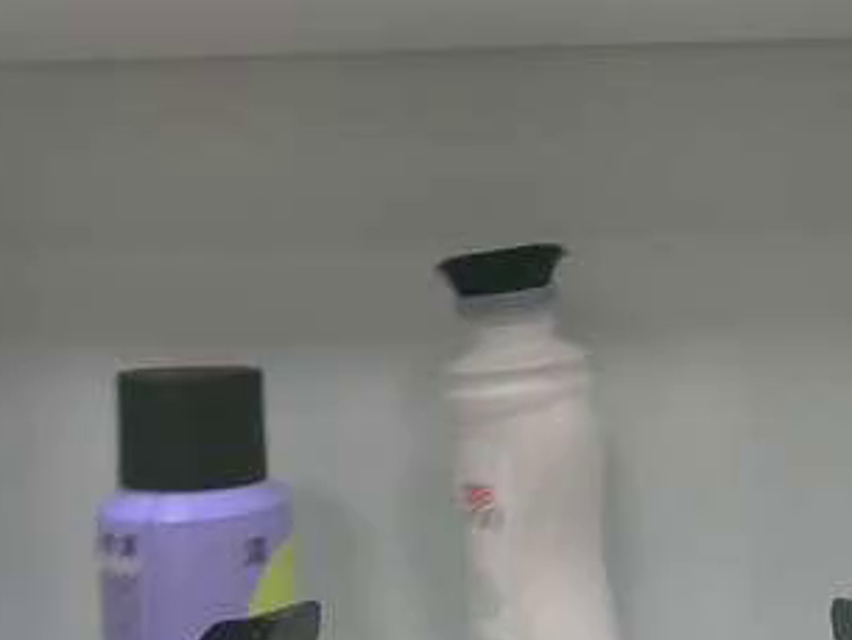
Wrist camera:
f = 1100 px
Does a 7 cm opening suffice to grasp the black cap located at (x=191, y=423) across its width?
Yep.
